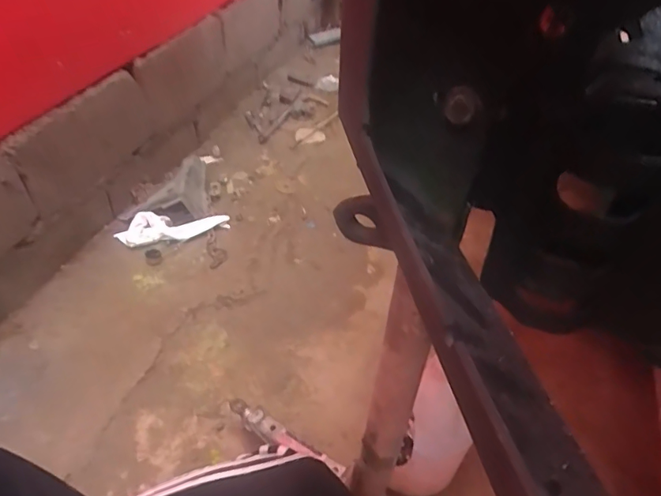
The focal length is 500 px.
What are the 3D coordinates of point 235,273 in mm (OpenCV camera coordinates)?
(-225, 61, 1166)

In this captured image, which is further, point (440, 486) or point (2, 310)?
point (2, 310)

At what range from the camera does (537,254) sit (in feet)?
1.128

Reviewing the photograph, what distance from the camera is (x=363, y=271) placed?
3.885 ft

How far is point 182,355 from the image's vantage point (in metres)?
0.994

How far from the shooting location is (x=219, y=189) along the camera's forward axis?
139.9cm

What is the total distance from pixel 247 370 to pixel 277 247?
0.325 meters

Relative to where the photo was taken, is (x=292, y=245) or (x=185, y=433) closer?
(x=185, y=433)

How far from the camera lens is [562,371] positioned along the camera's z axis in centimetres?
108.5

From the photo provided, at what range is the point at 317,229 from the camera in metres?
1.245

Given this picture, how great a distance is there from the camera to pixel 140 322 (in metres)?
1.043

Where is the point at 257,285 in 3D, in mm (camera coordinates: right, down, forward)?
(-173, 88, 1154)

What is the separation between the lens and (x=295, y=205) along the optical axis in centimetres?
130.0

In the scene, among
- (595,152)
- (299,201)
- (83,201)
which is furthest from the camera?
(299,201)

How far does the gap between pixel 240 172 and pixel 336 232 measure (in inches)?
14.33

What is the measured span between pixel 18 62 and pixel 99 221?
608 millimetres

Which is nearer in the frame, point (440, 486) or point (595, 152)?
point (595, 152)

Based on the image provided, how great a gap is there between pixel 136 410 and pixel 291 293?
40.9 cm

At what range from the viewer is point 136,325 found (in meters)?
1.042

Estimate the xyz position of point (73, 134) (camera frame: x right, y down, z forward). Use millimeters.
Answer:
(-550, -242, 1037)

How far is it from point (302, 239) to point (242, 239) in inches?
6.08

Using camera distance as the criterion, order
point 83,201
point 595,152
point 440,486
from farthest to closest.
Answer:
1. point 83,201
2. point 440,486
3. point 595,152

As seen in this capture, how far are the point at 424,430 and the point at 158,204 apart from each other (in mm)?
839
